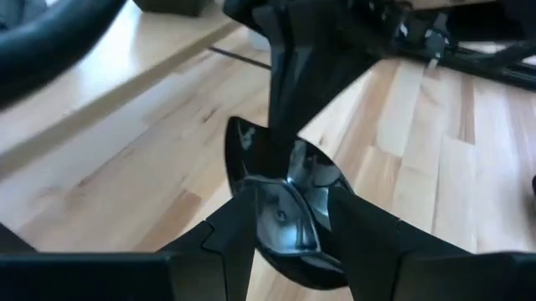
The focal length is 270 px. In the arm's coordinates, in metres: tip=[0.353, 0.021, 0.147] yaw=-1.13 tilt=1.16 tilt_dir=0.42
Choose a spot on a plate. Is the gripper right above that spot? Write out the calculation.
Plate: at (285, 209)
Going straight down, the gripper lands at: (289, 230)
Error right in the image ≈ -0.002 m
Error up in the image ≈ 0.013 m
Image right, in the arm's axes = (cos(yaw), sin(yaw)) = (cos(-1.13), sin(-1.13)) = (0.427, -0.904)
Image up, in the arm's axes = (-sin(yaw), cos(yaw)) = (0.904, 0.427)
Move = error right × image right + error up × image up = -0.002 × (0.427, -0.904) + 0.013 × (0.904, 0.427) = (0.011, 0.007) m
New position = tip + move = (0.353, 0.021) + (0.011, 0.007) = (0.364, 0.028) m
Length of the move = √(0.011² + 0.007²) = 0.013 m
Lined up (within 0.02 m)? 0.013 < 0.02, so yes
